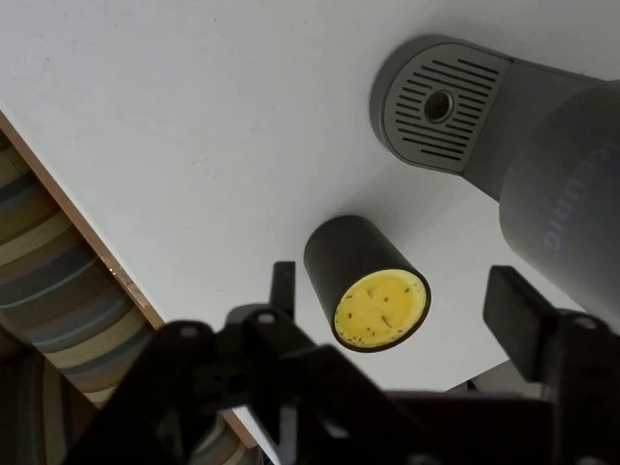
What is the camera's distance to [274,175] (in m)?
0.435

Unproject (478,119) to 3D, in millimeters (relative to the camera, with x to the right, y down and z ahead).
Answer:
(153, -103, 430)

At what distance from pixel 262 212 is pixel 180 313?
0.137 meters

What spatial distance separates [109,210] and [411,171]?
0.284 m

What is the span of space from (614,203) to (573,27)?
331mm

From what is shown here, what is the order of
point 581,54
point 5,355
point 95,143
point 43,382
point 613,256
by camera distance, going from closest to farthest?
point 613,256 < point 95,143 < point 581,54 < point 43,382 < point 5,355

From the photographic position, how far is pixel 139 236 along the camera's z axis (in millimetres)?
428

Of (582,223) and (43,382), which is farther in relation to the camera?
(43,382)

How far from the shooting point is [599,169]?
0.667 feet

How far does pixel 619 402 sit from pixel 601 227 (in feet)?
0.442

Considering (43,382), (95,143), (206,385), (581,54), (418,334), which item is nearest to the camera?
(206,385)

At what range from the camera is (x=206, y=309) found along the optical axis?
0.486 metres

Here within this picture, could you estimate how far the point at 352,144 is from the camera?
1.446ft

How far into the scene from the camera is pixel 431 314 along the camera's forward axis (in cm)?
57.3

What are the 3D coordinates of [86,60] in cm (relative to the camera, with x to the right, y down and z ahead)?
(-16.5, -12.8, 35.2)

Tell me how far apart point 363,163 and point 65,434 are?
533 millimetres

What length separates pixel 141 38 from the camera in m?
0.354

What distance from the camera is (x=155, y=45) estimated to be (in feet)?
1.177

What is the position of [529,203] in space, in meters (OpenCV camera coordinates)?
(0.110, -0.014, 0.238)

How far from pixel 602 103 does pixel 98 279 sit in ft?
1.565

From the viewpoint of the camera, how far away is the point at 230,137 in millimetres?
407

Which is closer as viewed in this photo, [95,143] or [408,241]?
[95,143]

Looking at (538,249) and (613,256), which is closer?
(613,256)
